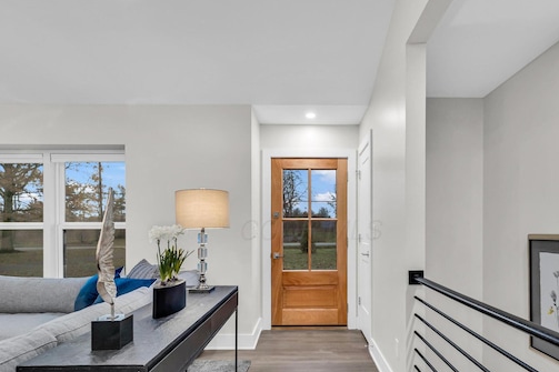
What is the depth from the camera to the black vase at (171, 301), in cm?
165.8
